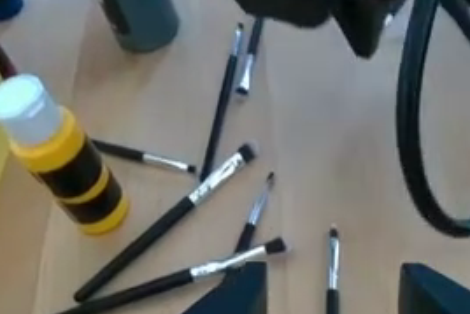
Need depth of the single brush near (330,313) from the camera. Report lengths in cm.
It's roughly 27.6 cm from the lens.
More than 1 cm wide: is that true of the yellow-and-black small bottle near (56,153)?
Yes
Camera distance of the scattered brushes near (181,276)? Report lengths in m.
Close to 0.295 m.
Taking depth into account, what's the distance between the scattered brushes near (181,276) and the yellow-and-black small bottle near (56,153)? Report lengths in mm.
Best guess: 87 mm.
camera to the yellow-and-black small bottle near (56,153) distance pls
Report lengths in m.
It's 0.274 m away.
